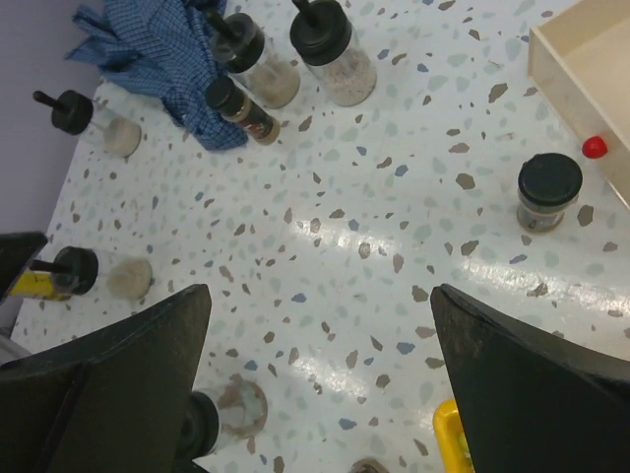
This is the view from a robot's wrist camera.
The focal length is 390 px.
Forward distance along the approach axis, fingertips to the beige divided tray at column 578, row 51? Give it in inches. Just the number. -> 12.1
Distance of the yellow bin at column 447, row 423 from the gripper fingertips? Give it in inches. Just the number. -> 9.2
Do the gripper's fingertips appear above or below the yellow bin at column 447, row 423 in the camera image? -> above
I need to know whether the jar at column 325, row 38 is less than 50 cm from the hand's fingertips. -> yes
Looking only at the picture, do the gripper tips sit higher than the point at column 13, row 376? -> yes
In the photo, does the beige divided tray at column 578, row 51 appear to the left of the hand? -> no
